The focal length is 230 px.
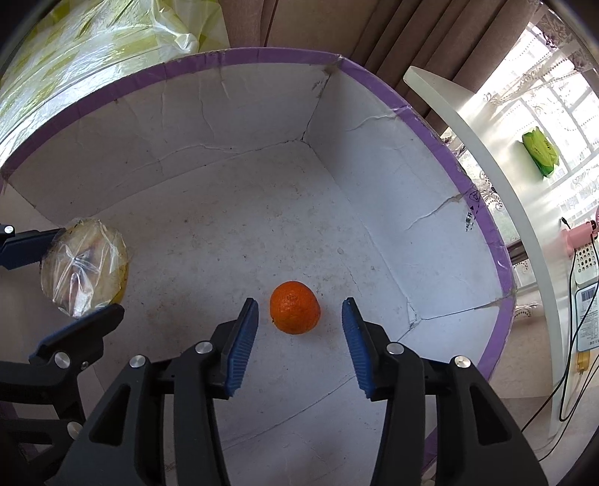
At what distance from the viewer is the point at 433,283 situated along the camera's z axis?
18.2 centimetres

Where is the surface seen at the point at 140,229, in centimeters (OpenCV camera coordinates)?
(-14.2, -1.7, 16.8)

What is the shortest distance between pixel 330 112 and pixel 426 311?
0.703 ft

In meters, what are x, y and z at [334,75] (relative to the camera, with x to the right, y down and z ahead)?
(0.029, -0.154, 0.162)

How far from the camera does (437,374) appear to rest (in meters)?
0.06

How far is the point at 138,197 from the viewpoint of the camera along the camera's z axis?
0.575 ft

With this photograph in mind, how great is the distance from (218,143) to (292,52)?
0.11 m

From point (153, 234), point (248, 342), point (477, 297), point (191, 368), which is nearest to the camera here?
point (191, 368)

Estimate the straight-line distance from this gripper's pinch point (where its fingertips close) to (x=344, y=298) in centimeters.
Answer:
7.6

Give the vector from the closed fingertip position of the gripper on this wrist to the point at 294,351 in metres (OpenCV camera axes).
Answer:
(-0.006, 0.045, 0.041)

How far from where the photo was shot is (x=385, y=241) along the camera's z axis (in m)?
0.22

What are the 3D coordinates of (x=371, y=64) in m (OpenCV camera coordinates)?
(0.203, -0.534, 0.490)

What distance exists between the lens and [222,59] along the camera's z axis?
0.12 m

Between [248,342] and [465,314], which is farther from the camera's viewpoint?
[465,314]

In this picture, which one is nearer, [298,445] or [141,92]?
[141,92]

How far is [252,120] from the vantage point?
7.38 inches

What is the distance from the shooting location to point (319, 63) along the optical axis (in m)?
0.15

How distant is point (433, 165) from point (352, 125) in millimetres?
84

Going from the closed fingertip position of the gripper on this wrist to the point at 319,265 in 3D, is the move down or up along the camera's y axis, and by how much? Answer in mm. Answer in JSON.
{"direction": "up", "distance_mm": 21}

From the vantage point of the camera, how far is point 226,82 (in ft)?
0.45

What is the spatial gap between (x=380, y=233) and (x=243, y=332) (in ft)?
0.56

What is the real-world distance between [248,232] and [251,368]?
11.2 centimetres

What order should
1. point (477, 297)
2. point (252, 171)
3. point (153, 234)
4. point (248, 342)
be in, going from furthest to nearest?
1. point (252, 171)
2. point (153, 234)
3. point (477, 297)
4. point (248, 342)

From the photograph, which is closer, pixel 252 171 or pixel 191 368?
pixel 191 368

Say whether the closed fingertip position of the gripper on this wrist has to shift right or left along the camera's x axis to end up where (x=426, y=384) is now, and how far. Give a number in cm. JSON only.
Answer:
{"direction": "right", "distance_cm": 4.3}

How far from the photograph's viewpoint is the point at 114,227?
16.0cm

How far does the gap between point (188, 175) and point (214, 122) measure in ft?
0.20
